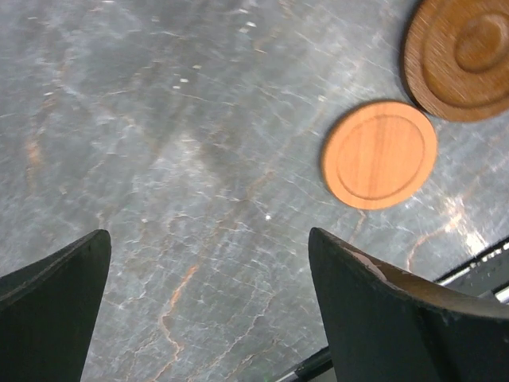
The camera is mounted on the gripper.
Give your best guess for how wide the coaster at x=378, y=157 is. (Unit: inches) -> 3.5
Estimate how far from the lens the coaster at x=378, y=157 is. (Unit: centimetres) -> 27.0
